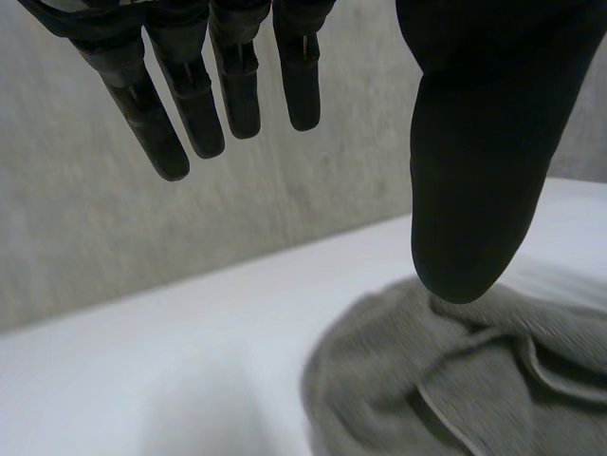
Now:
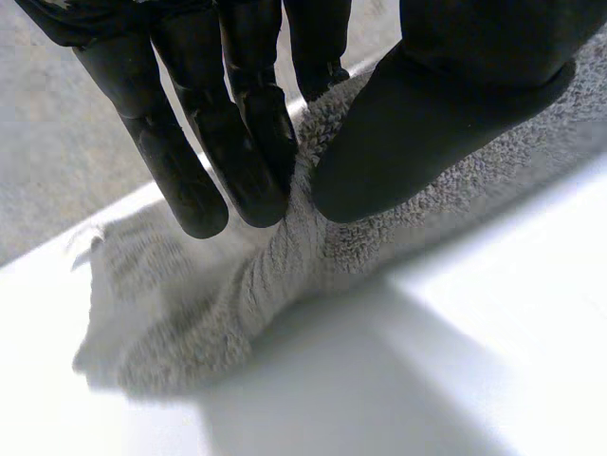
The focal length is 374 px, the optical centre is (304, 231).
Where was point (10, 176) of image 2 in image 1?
[62, 262]
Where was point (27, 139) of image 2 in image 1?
[84, 238]
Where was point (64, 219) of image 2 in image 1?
[88, 301]
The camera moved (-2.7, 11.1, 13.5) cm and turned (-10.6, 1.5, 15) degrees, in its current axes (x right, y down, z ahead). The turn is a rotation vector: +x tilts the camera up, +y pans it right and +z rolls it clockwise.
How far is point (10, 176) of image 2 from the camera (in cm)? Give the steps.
Match in image 1: (62, 262)
Lens distortion: small
Corrected for the turn = (62, 262) rotated by (10.6, -1.5, -15) degrees = (59, 257)
Parallax in y = 257 - 176 = 81 px
Pixels from centre = 257 - 231 = 26 px
Depth = (focal length × move down - pixels from centre × move ahead) / parallax = (374 × 11.1 - 26 × 13.5) / 81 = (4151.4 - 351) / 81 = 3800.4 / 81 = 46.9 cm
